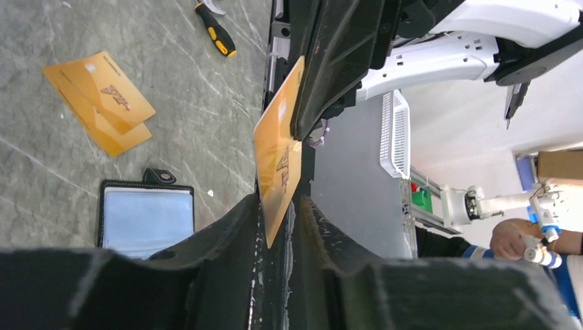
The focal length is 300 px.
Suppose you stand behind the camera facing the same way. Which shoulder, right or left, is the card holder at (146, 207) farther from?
Right

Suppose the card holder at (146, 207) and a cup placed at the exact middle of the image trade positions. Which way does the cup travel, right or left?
Left

